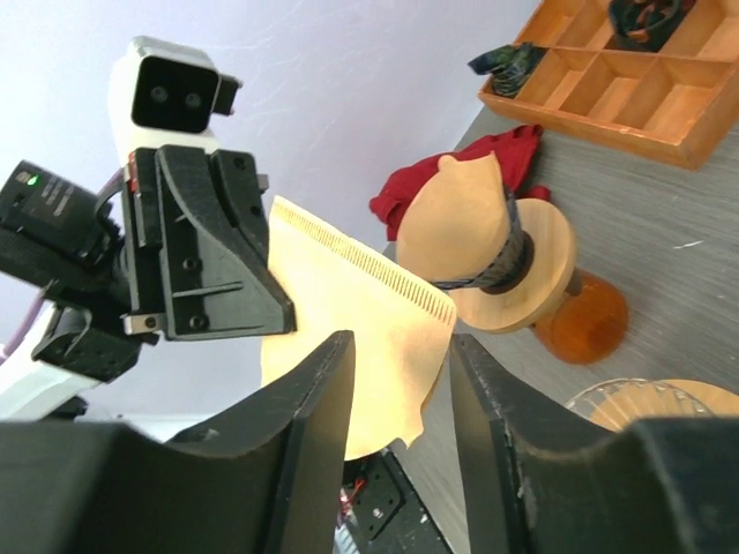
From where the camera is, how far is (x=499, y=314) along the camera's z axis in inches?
15.19

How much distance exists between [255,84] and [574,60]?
16.87 inches

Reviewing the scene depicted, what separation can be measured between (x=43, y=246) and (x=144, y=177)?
0.11 meters

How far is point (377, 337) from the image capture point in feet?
0.58

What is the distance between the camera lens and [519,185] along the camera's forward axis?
0.59m

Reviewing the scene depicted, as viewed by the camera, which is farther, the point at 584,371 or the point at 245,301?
the point at 584,371

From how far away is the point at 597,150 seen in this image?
562 mm

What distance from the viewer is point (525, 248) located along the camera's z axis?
0.39 metres

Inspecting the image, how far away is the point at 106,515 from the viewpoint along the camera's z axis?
0.04m

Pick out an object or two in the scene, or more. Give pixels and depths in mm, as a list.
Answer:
- filter [371, 306]: 178 mm

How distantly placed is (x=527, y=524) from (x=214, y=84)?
283 mm

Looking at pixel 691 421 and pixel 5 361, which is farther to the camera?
pixel 5 361

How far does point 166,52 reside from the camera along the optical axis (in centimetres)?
26.4

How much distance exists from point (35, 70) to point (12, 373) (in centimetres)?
40.1

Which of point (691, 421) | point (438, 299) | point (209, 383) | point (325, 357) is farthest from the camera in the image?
point (209, 383)

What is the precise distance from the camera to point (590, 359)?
0.46 m

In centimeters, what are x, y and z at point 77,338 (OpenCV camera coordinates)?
(-19.9, 4.2, 35.7)

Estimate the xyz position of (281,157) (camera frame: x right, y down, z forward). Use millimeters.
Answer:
(-130, -179, 763)
